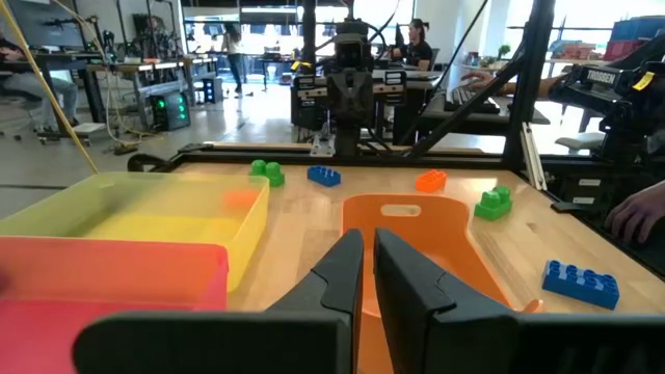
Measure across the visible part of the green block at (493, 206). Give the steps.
Physical size ≈ 4.3 cm
Edges: (487, 192), (499, 217)
Size in pixels = √((499 − 487)² + (217 − 192)²) = 28 px
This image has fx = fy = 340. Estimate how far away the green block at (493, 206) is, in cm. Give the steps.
Distance from the camera = focal length × physical size ÷ size in pixels = 340 × 4.3 ÷ 28 = 52.2 cm
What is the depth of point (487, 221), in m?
0.510
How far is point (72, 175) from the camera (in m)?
2.970
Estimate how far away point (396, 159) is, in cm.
73.4
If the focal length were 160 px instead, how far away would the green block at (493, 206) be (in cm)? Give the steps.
Distance from the camera = focal length × physical size ÷ size in pixels = 160 × 4.3 ÷ 28 = 24.6 cm
